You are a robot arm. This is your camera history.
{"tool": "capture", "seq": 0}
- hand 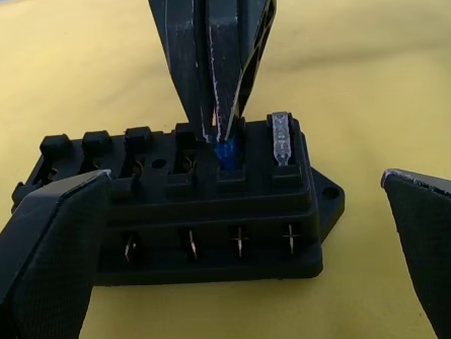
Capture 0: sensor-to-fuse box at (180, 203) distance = 4.3 inches
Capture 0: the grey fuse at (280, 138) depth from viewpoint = 4.4 inches
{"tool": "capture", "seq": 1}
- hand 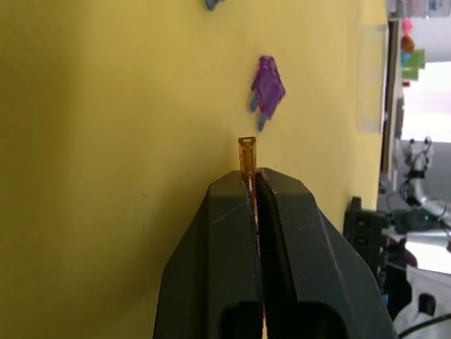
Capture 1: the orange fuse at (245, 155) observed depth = 4.1 inches
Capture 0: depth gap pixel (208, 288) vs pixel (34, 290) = 2.4 inches
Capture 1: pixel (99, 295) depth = 2.6 inches
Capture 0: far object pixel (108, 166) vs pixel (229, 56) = pixel (108, 166)
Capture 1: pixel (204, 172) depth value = 3.7 inches
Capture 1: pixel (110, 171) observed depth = 2.5 inches
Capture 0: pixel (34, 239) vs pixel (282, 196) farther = pixel (282, 196)
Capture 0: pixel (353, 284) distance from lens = 4.5 inches
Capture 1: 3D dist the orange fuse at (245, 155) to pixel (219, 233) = 1.5 inches
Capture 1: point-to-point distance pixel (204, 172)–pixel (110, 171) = 1.3 inches
